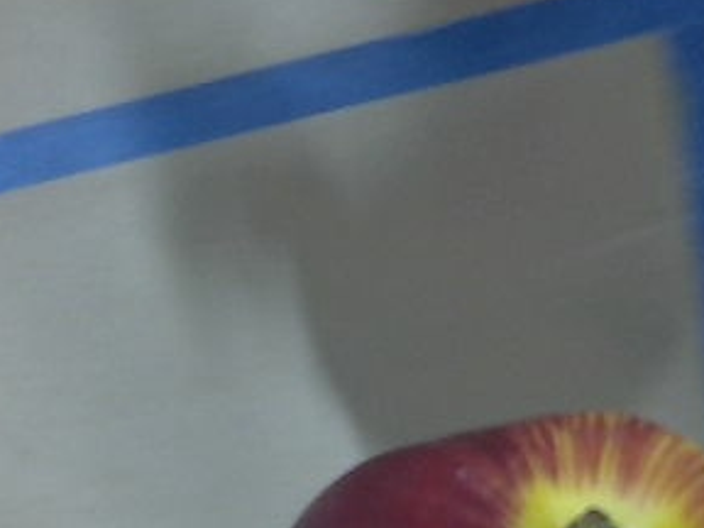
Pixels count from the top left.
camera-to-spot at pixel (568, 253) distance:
20 cm
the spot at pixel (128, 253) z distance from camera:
21 cm
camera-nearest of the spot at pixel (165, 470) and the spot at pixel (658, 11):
the spot at pixel (658, 11)
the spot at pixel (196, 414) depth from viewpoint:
22 cm
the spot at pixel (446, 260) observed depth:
21 cm
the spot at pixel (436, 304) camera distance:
21 cm
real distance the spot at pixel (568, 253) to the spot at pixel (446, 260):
2 cm
